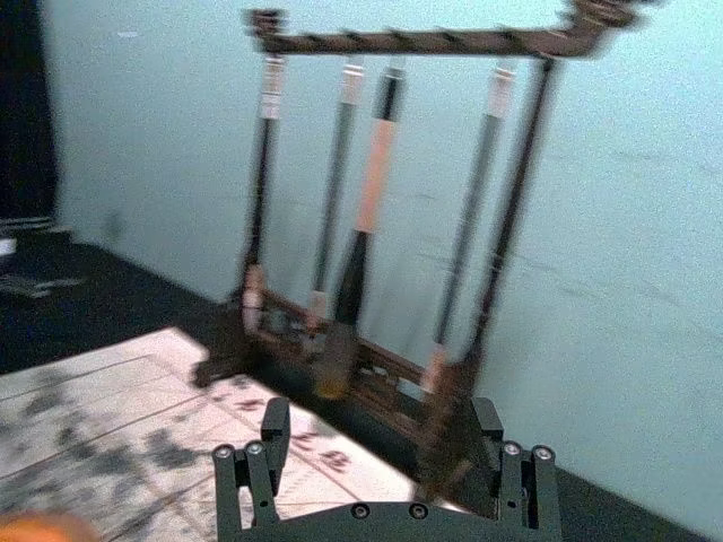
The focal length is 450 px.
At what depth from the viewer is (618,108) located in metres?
0.355

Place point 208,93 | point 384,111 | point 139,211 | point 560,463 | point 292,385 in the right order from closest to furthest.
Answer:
1. point 384,111
2. point 560,463
3. point 292,385
4. point 208,93
5. point 139,211

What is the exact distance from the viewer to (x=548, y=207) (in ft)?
1.289

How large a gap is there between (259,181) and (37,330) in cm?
32.9

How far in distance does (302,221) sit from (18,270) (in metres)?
0.457

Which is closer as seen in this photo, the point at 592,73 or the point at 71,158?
the point at 592,73

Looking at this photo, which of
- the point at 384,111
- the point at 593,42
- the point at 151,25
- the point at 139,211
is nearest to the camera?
the point at 593,42

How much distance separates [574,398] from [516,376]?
0.052 meters

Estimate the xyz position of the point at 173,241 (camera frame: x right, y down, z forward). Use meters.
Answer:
(-0.295, -0.048, 0.707)

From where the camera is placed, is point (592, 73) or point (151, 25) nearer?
point (592, 73)

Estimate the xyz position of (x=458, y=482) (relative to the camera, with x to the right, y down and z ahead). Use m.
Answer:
(0.080, 0.171, 0.357)

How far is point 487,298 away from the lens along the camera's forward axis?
29.2cm

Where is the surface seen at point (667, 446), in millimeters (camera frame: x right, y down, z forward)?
(255, 145, 364)

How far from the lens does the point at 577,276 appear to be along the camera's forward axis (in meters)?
0.386

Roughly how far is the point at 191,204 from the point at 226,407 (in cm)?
36.0

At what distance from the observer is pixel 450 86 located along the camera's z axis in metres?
0.427

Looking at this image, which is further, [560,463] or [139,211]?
[139,211]

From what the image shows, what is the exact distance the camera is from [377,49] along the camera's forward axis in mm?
302

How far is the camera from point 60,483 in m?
0.312

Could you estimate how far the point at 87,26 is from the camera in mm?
767

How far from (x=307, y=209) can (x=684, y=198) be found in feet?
1.238

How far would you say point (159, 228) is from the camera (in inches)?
28.51
